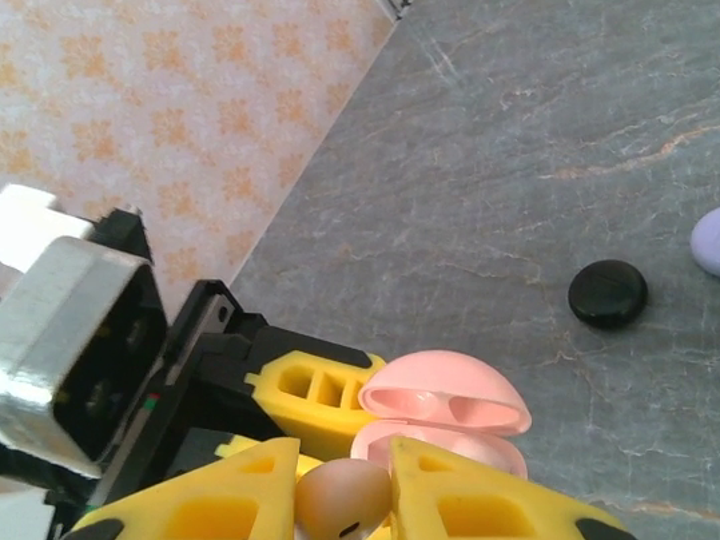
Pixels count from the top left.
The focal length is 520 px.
Checking: how far is the black round case at (608, 293) from my camera right now?
(A) 908 millimeters
(B) 560 millimeters
(C) 345 millimeters
(C)
does pixel (123, 8) exceed 400 millimeters in distance from the camera
(A) No
(B) Yes
(B)
What's the depth to pixel (580, 278)?
(A) 363 millimeters
(B) 167 millimeters
(A)
Checking: how far is pixel (215, 80) from the black round case at (608, 293)?
(A) 1189 millimeters
(B) 279 millimeters
(C) 576 millimeters
(C)
Tell which is farther away: pixel (372, 36) or pixel (484, 102).
(A) pixel (484, 102)
(B) pixel (372, 36)
(B)
Along the viewing direction, how far away is pixel (215, 80)?
(A) 1306 millimeters
(B) 2430 millimeters
(C) 702 millimeters
(C)
